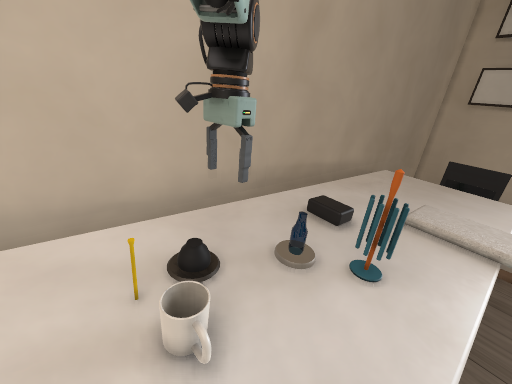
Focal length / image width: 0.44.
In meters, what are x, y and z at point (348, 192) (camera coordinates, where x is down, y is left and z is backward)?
(0.002, -0.419, -1.059)

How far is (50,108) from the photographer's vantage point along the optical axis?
0.543 metres

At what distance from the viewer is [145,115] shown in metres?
0.673

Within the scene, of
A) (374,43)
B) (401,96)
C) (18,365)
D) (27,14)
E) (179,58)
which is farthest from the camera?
(401,96)

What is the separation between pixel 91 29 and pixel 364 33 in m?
1.177

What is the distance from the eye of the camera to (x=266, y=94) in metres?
0.914

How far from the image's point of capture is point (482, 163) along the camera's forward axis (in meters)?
2.076

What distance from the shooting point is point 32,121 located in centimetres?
53.2

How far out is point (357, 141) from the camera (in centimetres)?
148.6

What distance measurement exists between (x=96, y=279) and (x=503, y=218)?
143.3 cm

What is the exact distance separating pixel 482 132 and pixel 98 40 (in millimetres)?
2794

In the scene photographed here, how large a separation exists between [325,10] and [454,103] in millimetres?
1969

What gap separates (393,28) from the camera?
1297 millimetres

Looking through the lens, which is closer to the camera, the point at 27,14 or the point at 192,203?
the point at 27,14

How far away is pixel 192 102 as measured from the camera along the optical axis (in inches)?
13.75

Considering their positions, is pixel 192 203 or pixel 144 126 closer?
pixel 144 126

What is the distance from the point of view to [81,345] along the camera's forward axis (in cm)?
32.3

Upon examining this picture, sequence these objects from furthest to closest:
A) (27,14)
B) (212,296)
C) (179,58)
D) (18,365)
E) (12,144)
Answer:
(179,58)
(12,144)
(27,14)
(212,296)
(18,365)

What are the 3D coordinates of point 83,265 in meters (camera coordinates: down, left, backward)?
(0.145, 0.340, -0.461)

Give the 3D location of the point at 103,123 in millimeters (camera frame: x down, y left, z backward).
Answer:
(-181, 402, -617)

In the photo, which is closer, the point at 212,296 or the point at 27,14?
the point at 212,296

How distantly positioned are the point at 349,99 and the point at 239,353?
1.304 metres

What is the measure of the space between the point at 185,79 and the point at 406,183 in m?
1.261
